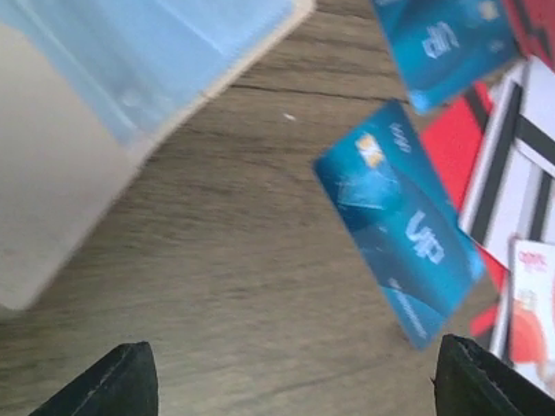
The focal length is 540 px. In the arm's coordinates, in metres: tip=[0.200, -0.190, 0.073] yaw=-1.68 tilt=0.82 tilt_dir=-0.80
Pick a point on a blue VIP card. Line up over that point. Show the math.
Blue VIP card: pixel (378, 177)
Spot straight below the gripper: (161, 334)
Gap right in the image ≈ 0.083 m
Gap up in the image ≈ 0.051 m
Image right, in the arm's axes = (cos(yaw), sin(yaw)) = (cos(-1.68), sin(-1.68)) = (-0.109, -0.994)
Image up, in the arm's axes = (-sin(yaw), cos(yaw)) = (0.994, -0.109)
Move = gap right * image right + gap up * image up = 0.083 * (-0.109, -0.994) + 0.051 * (0.994, -0.109) = (0.042, -0.088) m
Target = tip + move = (0.200, -0.190) + (0.042, -0.088) = (0.242, -0.278) m
Distance to move = sqrt(0.042^2 + (-0.088)^2) = 0.098 m
Lined up already (within 0.02 m)? 0.098 >= 0.02, so no
